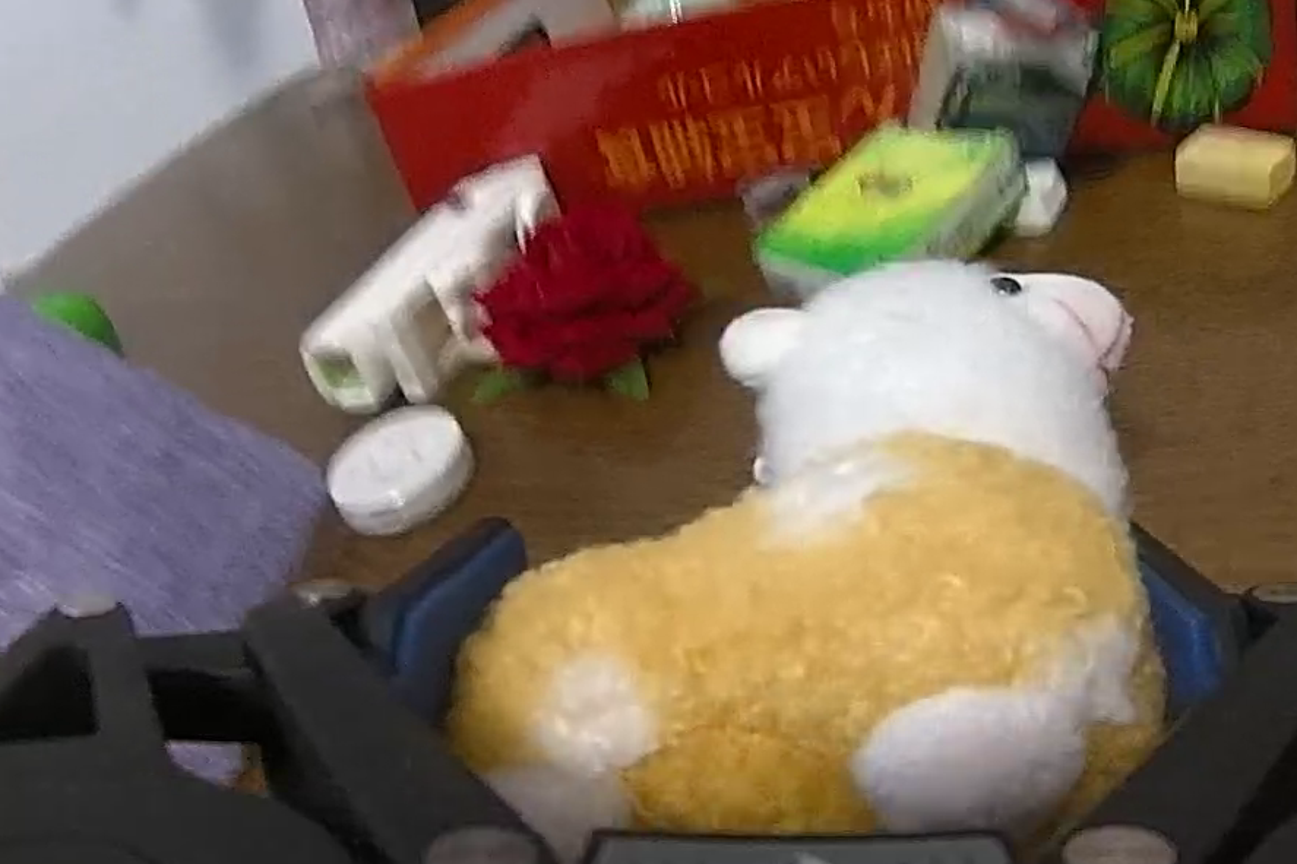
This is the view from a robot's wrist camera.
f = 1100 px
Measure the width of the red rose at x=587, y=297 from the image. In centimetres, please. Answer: 5.4 centimetres, roughly.
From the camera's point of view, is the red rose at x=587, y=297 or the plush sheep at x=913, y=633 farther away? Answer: The red rose is more distant.
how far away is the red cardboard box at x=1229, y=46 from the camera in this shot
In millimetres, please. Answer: Its depth is about 310 millimetres.
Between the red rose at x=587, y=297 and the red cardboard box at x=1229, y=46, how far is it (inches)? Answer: About 8.0 inches, straight-line.
